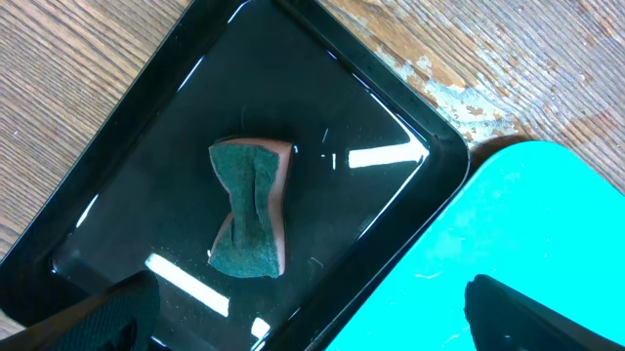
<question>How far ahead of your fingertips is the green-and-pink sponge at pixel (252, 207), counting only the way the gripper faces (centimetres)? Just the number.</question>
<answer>10.8</answer>
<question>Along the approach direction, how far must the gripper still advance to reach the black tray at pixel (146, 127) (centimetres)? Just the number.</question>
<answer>14.0</answer>
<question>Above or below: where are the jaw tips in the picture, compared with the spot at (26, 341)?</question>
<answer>above</answer>
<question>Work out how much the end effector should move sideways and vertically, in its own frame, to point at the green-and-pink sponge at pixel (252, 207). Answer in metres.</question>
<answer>left by 0.040, down by 0.038</answer>
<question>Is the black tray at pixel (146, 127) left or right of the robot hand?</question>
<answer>left</answer>
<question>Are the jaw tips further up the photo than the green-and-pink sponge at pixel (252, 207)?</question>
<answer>no</answer>
